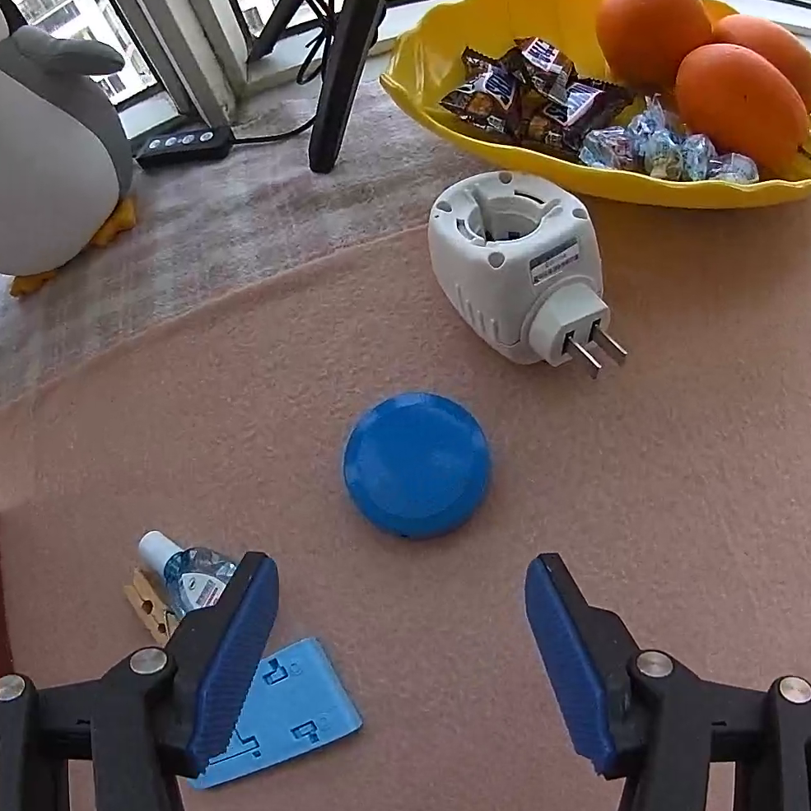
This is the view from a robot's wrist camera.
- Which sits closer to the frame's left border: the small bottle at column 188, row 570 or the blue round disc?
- The small bottle.
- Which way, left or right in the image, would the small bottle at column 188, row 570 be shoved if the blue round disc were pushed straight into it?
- Left.
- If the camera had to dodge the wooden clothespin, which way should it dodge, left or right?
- Right.
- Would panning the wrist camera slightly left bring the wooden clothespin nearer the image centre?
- Yes.
